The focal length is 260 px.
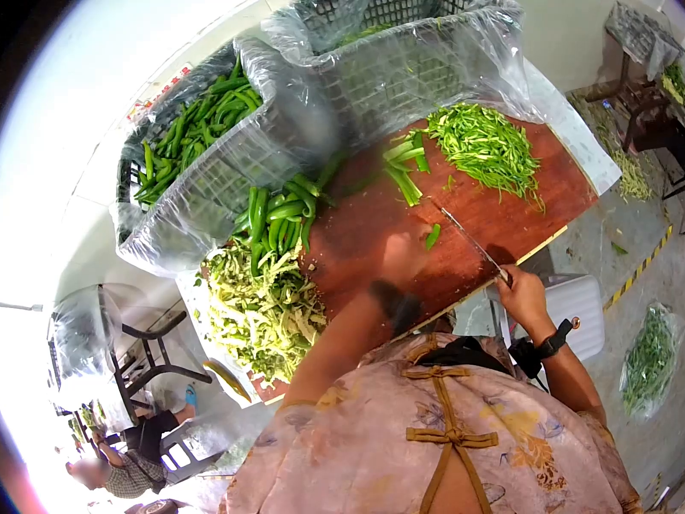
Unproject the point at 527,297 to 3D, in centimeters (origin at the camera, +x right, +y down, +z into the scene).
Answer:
(28.2, 5.9, 32.7)

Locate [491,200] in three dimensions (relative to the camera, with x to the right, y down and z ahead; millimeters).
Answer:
(315, -127, 492)

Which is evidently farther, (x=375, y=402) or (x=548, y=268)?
(x=548, y=268)

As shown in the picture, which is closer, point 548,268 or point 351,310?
point 351,310

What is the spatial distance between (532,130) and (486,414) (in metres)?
0.647

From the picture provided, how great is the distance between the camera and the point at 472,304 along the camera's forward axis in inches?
45.70

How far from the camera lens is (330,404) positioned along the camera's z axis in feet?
0.759

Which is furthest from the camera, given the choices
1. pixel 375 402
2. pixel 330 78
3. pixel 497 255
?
pixel 497 255

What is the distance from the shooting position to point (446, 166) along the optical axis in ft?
1.723

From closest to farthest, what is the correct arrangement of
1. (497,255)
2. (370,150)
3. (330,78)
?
1. (330,78)
2. (497,255)
3. (370,150)

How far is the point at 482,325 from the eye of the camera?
108.4 centimetres

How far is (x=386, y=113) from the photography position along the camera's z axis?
0.521 m

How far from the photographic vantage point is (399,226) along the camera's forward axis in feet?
1.737

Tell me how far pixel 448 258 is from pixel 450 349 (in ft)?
0.692

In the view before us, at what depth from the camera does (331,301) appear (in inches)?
21.85

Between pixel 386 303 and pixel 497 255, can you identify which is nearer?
pixel 386 303

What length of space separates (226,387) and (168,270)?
0.328 m

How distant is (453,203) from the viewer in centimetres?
51.5

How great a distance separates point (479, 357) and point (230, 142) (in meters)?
0.510

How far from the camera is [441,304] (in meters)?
0.498

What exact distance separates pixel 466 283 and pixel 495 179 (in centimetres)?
23.9

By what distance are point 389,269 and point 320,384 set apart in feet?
0.711

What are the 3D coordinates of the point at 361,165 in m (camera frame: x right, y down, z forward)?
(0.038, -0.205, 0.564)
